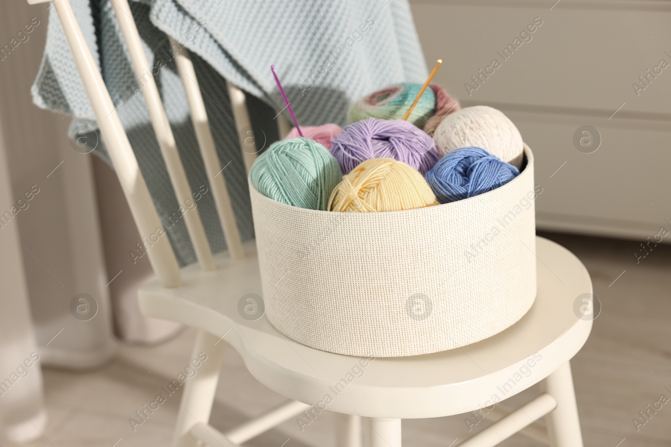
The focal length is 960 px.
[INFO] range to the white speckled yarn ball near 481,133: 933 millimetres
[INFO] camera range to the teal multicolor yarn ball near 297,174: 892 millimetres
[INFO] the pale yellow yarn ball near 382,187 z distance from camera: 858 millimetres
[INFO] the lavender yarn ball near 384,145 z-depth: 937 millimetres
[INFO] depth to the blue yarn ball near 468,174: 887 millimetres
[INFO] lens-to-white fabric storage basket near 399,272 distance: 851 millimetres
[INFO] pixel 403,35 depth from viewpoint: 1182 millimetres
